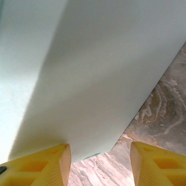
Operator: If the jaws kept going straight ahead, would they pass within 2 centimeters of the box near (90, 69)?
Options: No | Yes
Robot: No
